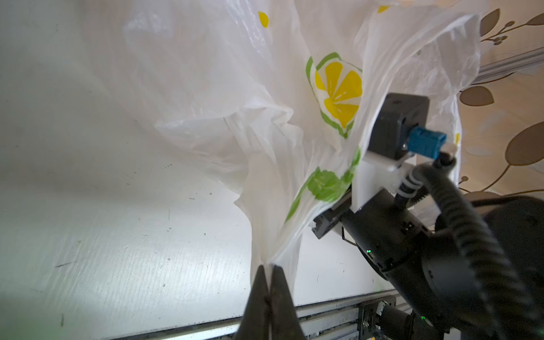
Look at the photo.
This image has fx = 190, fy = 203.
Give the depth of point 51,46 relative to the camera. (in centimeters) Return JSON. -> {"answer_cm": 15.1}
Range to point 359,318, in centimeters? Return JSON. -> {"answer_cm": 42.1}
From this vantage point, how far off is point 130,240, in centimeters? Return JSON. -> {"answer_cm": 17.8}
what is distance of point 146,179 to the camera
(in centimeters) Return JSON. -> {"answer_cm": 18.8}
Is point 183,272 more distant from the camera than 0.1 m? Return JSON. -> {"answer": true}
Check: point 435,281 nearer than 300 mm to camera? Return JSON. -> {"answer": true}
